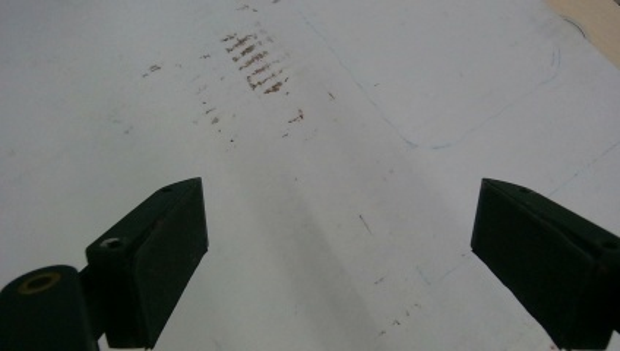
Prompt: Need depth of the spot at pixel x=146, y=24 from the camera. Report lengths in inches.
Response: Approximately 11.0 inches.

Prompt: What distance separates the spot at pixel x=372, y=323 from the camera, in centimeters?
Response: Approximately 20.4 centimeters.

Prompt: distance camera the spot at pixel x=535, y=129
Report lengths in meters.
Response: Approximately 0.252 meters.

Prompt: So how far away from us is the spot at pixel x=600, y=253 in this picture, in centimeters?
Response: Approximately 6.1 centimeters.

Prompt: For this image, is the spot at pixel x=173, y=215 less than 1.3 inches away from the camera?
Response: No.

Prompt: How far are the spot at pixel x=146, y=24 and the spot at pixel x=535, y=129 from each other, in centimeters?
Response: Approximately 34.1 centimeters.

